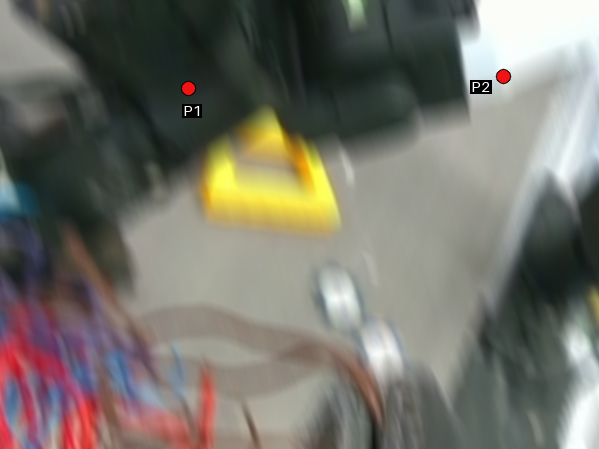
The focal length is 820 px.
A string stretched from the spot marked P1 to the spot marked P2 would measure 12 cm.
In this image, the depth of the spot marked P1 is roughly 33 cm.
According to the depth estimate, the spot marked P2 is 33 cm from the camera.
